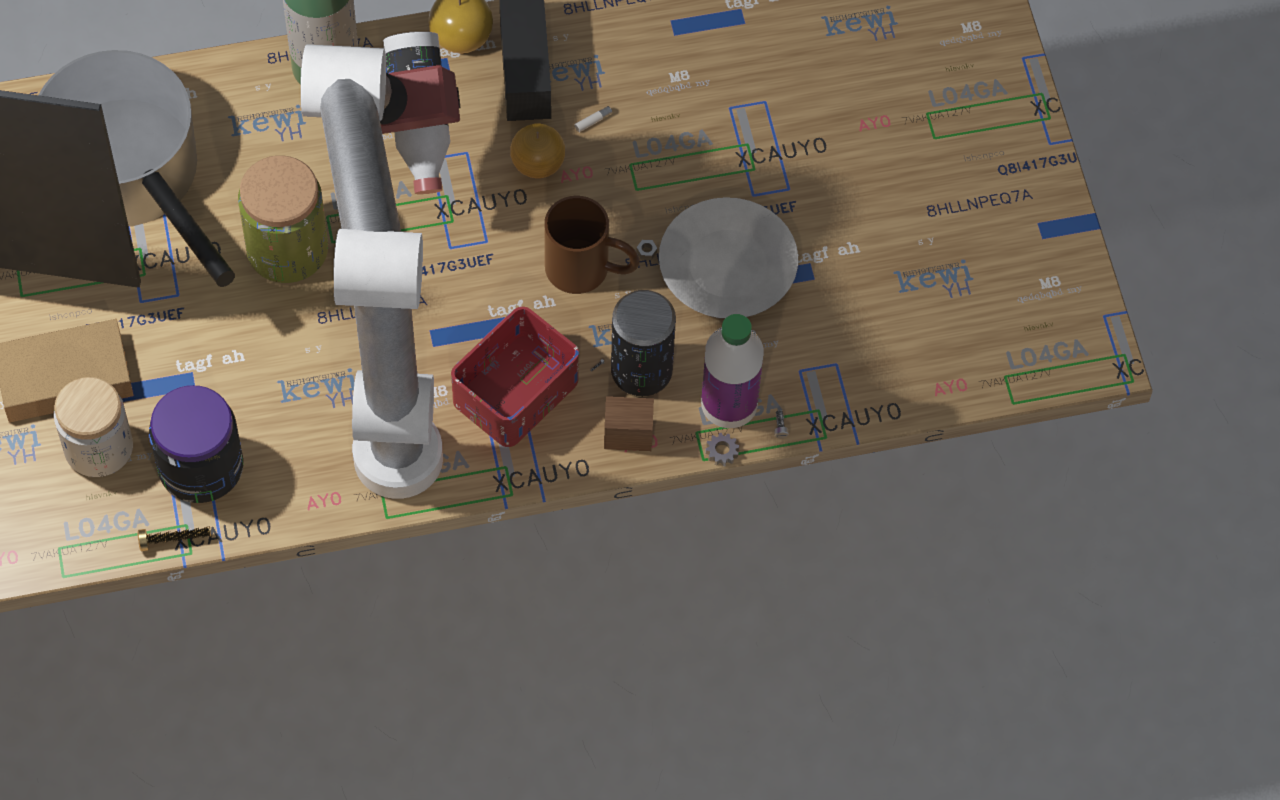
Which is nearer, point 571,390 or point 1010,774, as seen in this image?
point 571,390

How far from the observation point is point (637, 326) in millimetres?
3477

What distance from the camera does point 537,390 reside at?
357.4 cm

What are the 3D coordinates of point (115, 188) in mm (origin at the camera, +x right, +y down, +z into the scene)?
(-523, -211, 3359)

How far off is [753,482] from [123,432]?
103.7 centimetres

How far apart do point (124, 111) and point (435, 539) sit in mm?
762

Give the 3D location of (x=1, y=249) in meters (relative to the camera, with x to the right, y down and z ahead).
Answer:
(-0.666, -0.157, 3.509)

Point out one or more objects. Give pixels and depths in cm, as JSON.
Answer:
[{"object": "jar", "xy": [93, 427], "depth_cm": 343.5}, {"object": "gear", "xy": [725, 442], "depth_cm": 354.6}]

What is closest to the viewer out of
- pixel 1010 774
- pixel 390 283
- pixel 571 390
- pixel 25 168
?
pixel 390 283

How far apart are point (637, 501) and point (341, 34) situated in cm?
84.9

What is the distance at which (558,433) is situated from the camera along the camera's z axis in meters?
3.555

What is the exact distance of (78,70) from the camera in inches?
144.04

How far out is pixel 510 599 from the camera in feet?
13.698

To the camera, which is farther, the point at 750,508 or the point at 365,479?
the point at 750,508

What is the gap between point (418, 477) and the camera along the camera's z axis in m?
3.489

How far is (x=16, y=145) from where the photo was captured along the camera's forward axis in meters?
3.313

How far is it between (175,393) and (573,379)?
421 mm

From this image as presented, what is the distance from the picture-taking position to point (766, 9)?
3.807 metres
